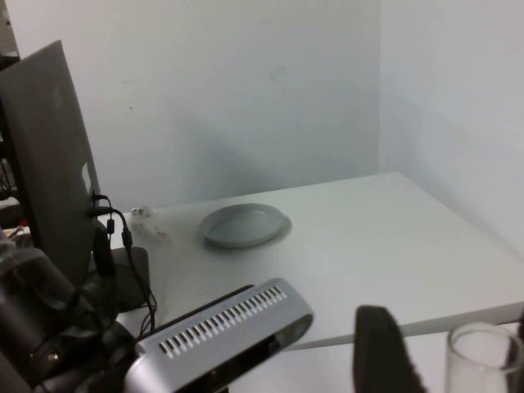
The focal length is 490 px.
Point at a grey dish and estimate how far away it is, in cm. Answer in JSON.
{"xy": [244, 225], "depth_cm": 95.5}
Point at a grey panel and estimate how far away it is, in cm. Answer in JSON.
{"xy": [49, 164], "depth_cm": 58.3}
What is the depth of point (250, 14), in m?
1.06
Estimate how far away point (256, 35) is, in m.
1.08
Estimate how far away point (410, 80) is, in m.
1.00
